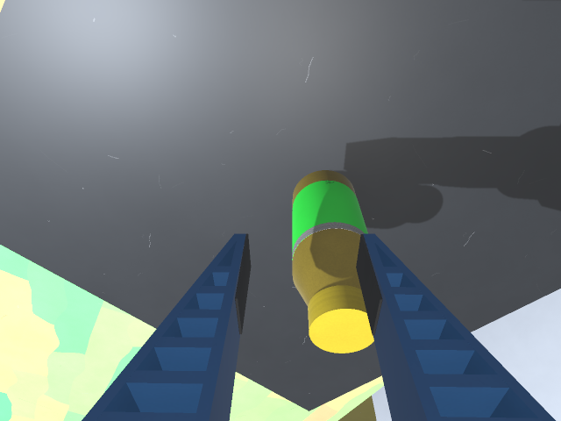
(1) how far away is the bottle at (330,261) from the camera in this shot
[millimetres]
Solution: approximately 157 millimetres
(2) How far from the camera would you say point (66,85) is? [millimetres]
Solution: approximately 202 millimetres
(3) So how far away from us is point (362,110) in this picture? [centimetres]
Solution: approximately 20.5 centimetres
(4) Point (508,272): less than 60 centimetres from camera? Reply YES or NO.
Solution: YES
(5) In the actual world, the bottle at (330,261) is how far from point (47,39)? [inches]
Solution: approximately 7.8 inches
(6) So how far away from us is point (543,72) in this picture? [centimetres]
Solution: approximately 19.0 centimetres
